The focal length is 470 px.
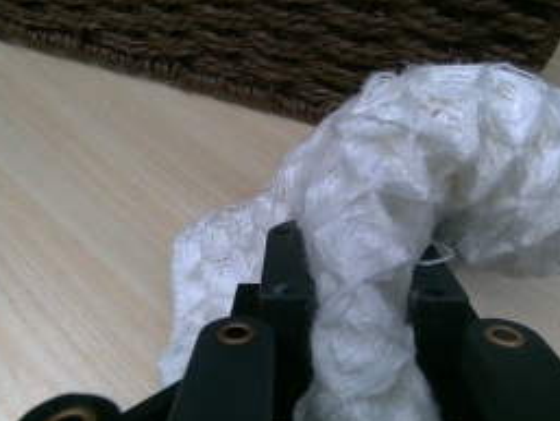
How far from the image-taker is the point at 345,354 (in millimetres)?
73

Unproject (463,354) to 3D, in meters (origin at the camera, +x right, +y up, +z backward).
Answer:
(0.028, -0.022, -0.070)

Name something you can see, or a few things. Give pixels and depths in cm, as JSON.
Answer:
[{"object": "white cloth", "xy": [443, 179], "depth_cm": 8.4}]

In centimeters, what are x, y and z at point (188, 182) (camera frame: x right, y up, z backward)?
(-3.4, 1.0, -17.6)

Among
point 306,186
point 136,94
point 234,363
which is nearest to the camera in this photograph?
point 234,363

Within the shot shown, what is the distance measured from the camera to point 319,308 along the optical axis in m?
0.080

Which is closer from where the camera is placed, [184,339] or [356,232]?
[356,232]

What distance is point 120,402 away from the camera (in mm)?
133

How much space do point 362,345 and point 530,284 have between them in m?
0.101

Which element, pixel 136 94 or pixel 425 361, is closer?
pixel 425 361

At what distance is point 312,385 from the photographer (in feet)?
0.251

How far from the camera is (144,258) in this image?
6.25 inches

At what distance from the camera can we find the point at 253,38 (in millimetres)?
175

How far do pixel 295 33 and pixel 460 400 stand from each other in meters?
0.138

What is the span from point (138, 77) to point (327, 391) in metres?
0.175

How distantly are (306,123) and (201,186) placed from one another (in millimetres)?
50

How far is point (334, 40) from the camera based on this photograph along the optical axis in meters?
0.167

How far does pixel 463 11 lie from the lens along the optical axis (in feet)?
0.477
